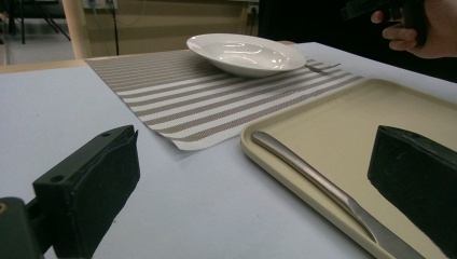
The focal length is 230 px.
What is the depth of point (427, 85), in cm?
48.6
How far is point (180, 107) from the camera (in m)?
0.284
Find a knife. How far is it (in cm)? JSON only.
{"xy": [383, 236], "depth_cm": 15.6}
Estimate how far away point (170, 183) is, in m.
0.181
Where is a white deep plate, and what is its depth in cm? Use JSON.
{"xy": [251, 56], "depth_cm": 47.4}
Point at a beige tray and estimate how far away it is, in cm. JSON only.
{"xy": [326, 128], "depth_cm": 27.7}
